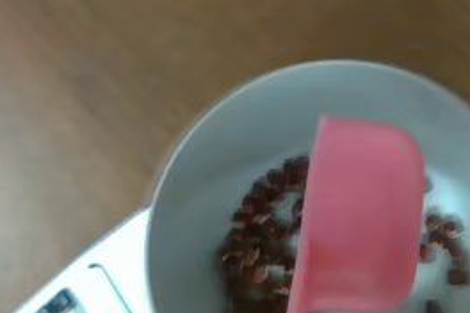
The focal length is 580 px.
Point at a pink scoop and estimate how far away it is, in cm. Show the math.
Position in the image: (362, 226)
Opposite edges: (347, 312), (377, 124)
Span in pixels = √((377 − 347)² + (312 − 124)²) = 190 px
Physical span ≈ 3.8 cm
Depth = focal length × physical span / span in pixels = 580 × 3.8 / 190 = 11.6 cm
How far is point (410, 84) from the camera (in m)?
0.19
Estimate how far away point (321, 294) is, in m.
0.11
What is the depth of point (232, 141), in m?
0.21
